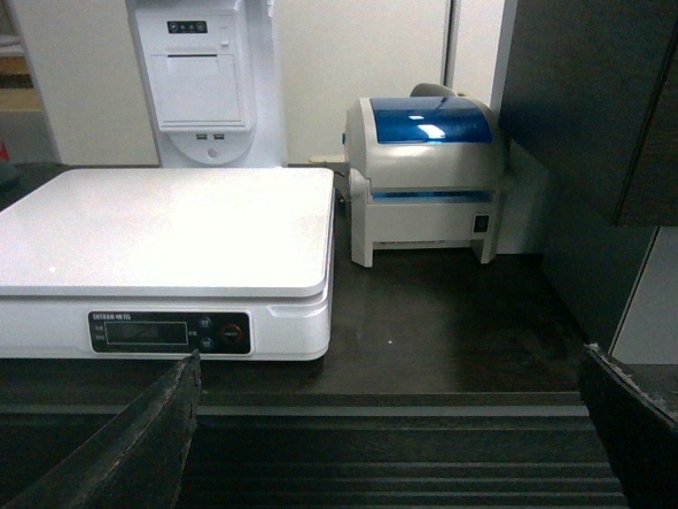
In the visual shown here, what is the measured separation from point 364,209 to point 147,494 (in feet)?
1.48

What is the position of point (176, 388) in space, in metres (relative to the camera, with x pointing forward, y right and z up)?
(0.088, -0.031, -0.026)

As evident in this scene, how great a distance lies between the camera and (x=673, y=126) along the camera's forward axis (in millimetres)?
254

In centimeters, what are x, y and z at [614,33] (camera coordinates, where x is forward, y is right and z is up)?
(28.6, 16.9, 13.6)

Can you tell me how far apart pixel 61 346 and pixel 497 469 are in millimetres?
395

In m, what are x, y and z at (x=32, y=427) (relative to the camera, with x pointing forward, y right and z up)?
(0.394, -0.263, -0.149)

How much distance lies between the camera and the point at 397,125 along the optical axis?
507 mm

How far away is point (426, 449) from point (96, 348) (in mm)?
294

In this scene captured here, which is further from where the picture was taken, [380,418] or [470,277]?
[470,277]

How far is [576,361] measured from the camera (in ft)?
1.35

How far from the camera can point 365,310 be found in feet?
1.59

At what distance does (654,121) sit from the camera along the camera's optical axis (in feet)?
0.83

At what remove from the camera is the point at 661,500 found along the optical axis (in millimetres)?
76

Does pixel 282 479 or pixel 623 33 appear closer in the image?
pixel 623 33

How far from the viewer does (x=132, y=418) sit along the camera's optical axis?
0.261 ft

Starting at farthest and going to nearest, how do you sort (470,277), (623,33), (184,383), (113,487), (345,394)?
(470,277) > (345,394) > (623,33) > (184,383) > (113,487)

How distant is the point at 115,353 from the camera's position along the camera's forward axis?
37.6cm

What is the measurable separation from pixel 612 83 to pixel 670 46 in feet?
0.16

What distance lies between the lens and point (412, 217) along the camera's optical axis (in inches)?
20.55

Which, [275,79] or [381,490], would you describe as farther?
[275,79]

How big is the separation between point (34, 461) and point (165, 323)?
0.623ft

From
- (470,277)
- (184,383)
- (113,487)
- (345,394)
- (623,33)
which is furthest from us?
(470,277)

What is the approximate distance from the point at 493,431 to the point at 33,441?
0.40m
